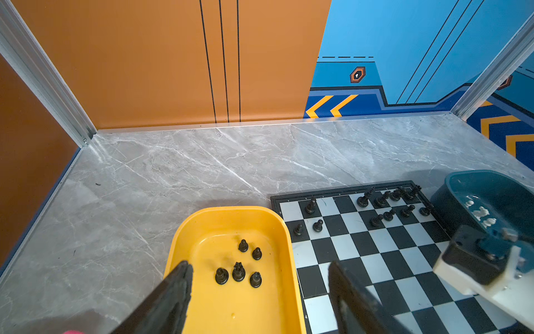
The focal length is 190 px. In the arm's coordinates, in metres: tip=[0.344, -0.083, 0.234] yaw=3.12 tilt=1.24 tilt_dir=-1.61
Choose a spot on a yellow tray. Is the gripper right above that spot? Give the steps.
Yellow tray: pixel (232, 306)
Where the gripper would land: (247, 326)
Error right in the image ≈ -0.021 m
Error up in the image ≈ 0.021 m
Image right, in the arm's axes = (cos(yaw), sin(yaw)) = (cos(3.12), sin(3.12)) = (-1.000, 0.022)
Image up, in the arm's axes = (-sin(yaw), cos(yaw)) = (-0.022, -1.000)
Move = error right * image right + error up * image up = -0.021 * (-1.000, 0.022) + 0.021 * (-0.022, -1.000) = (0.021, -0.021) m
New position = tip + move = (0.344, -0.083) + (0.021, -0.021) = (0.365, -0.104) m
Distance to move = sqrt(0.021^2 + (-0.021)^2) = 0.030 m
Lined up (within 0.02 m)? 0.030 >= 0.02, so no
